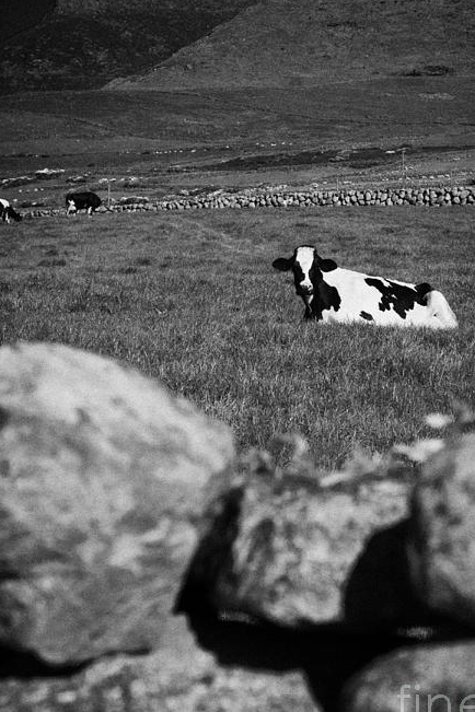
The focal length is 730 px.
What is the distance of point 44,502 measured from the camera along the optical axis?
266 centimetres

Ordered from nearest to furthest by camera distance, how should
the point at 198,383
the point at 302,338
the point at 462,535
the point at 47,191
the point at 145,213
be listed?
the point at 462,535 → the point at 198,383 → the point at 302,338 → the point at 145,213 → the point at 47,191

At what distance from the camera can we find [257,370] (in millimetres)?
8782

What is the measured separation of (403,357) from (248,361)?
2.00 metres

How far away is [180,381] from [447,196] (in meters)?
34.5

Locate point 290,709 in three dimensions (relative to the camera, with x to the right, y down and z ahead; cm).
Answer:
(20, 133, 285)

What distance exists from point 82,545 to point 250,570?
2.20ft

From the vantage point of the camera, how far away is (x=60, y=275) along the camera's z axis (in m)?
18.5

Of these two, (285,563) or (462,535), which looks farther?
(285,563)

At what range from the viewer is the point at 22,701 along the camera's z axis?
9.61 ft

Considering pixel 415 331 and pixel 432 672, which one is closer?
pixel 432 672

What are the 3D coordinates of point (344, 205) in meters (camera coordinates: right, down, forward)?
(6.02, -8.52, 40.45)

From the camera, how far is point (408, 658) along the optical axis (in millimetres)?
2419

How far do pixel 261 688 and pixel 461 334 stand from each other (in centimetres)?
882

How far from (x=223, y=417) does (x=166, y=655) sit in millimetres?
3963

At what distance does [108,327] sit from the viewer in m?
11.7

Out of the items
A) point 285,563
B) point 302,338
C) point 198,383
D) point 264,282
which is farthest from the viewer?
point 264,282

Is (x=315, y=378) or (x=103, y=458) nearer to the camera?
(x=103, y=458)

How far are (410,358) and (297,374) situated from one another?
1664 mm

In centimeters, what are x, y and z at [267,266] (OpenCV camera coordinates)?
(83, -249, 2006)

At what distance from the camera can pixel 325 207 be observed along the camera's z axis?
130 ft

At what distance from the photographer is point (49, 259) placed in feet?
73.1

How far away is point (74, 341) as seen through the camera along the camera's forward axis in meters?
10.5
